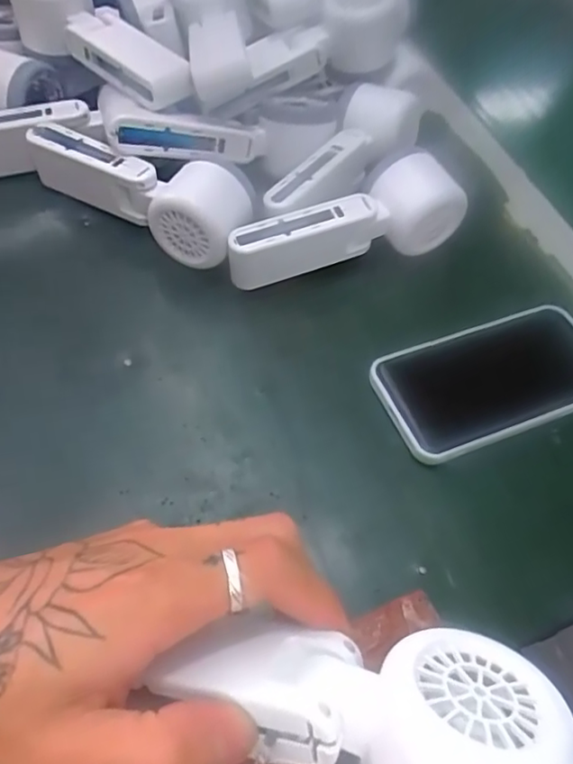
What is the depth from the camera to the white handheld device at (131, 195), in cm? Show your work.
Edge pixels: (27, 132), (250, 221)
Real size parallel to the image plane ≈ 16.7 cm
Size in the image = sqrt((250 - 27)^2 + (221 - 132)^2) = 240 px
Focal length ≈ 570 px
Distance = focal length * real size / size in the image = 570 * 16.7 / 240 = 39.7 cm
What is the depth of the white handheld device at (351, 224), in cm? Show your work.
Edge pixels: (234, 284), (458, 185)
Real size parallel to the image plane ≈ 16.8 cm
Size in the image = sqrt((458 - 234)^2 + (284 - 185)^2) = 245 px
Distance = focal length * real size / size in the image = 570 * 16.8 / 245 = 39.1 cm
